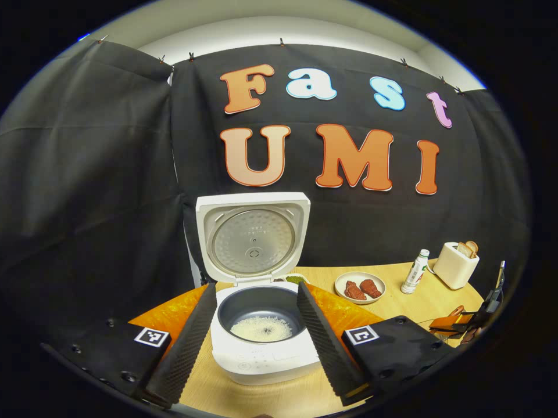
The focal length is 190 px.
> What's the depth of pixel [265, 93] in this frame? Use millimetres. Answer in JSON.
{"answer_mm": 755}
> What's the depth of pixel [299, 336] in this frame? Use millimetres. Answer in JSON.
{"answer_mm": 264}
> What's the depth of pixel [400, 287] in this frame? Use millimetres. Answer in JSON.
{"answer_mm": 579}
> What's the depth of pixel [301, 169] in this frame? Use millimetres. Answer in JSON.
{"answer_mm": 820}
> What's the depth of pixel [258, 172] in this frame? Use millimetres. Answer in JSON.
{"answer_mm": 867}
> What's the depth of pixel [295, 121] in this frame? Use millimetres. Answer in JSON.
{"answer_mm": 769}
